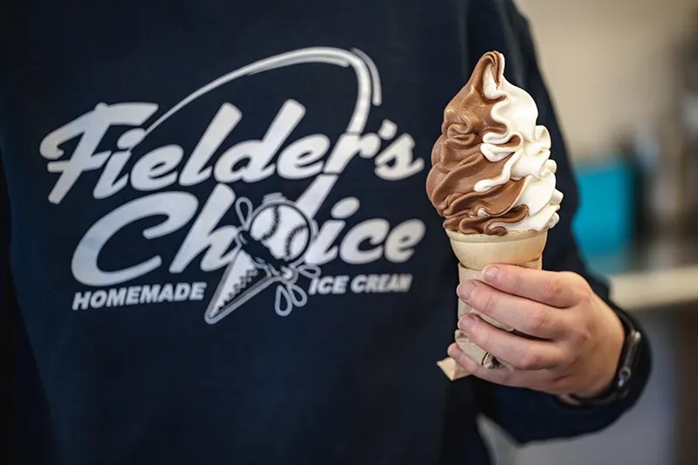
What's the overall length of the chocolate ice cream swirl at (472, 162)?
roughly 10.0 cm

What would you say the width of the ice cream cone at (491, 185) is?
roughly 7.9 cm

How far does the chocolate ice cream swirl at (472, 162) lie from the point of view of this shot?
roughly 58.3 cm

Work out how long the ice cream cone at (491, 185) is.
roughly 18.5 cm

